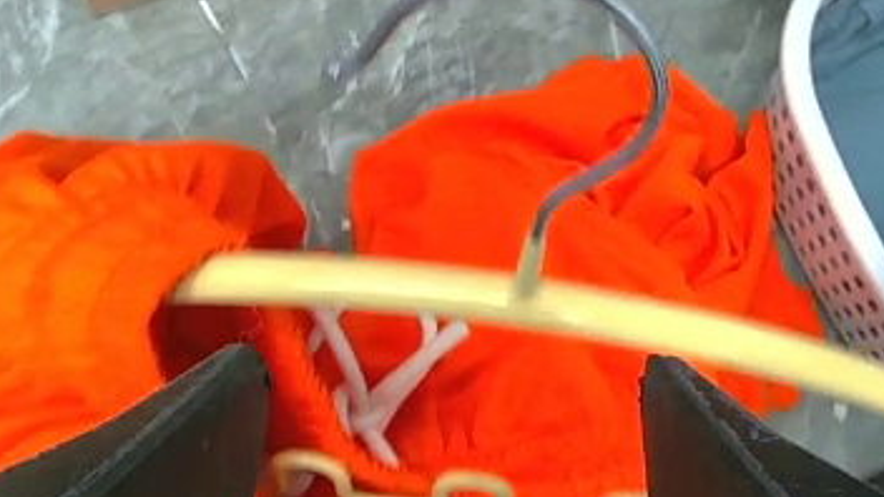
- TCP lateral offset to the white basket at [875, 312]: Right: 16.5 cm
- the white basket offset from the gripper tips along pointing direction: 16.7 cm
